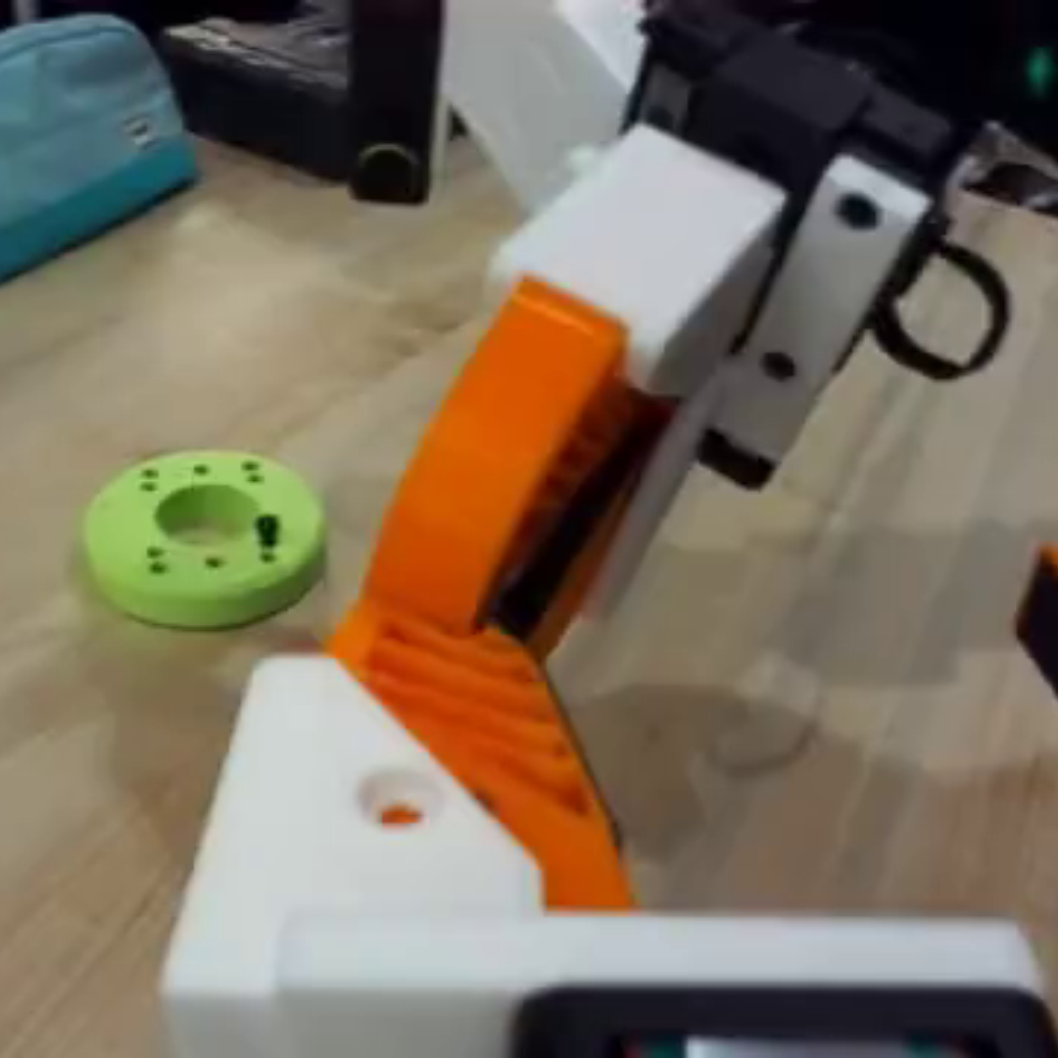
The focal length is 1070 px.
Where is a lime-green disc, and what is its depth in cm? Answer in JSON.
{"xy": [204, 527], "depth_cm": 42.3}
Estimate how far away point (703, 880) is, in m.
0.333
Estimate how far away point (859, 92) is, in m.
0.193
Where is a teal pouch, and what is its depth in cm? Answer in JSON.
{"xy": [1, 148], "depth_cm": 55.0}
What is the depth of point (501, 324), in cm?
16.1
